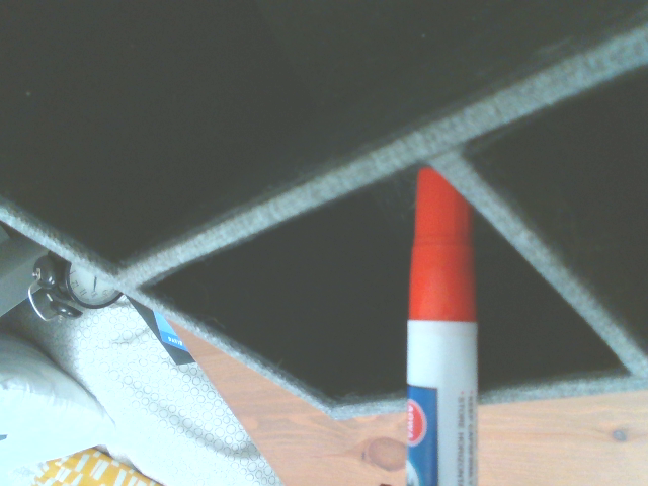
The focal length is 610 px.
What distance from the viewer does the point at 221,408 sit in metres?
1.040

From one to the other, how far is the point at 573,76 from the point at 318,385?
0.119 m

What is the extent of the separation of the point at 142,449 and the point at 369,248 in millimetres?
1160

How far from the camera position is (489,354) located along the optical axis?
15.2cm

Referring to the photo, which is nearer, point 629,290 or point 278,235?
point 629,290

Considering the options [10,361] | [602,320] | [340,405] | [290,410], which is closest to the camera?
[602,320]

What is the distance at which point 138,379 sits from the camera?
3.564 feet

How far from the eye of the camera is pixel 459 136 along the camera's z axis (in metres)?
0.088

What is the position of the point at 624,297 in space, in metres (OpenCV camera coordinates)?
(0.056, 0.011, 0.115)

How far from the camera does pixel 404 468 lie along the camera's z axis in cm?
30.8

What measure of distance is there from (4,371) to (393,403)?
3.393 ft

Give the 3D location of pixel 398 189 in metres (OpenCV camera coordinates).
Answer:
(0.025, -0.016, 0.212)

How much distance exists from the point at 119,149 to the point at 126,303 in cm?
88.5

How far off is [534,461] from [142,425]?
3.396 feet

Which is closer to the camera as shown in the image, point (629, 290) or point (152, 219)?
point (629, 290)

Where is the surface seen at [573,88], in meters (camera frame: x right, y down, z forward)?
(0.031, -0.019, 0.078)

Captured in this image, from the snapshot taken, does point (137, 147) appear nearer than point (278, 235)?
Yes

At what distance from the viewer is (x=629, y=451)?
234 millimetres

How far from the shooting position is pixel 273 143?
0.187 metres

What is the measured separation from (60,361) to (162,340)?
352mm

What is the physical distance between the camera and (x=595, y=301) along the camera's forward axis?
107mm

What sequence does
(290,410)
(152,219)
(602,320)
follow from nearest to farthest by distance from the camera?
1. (602,320)
2. (152,219)
3. (290,410)

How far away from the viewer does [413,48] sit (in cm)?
18.4
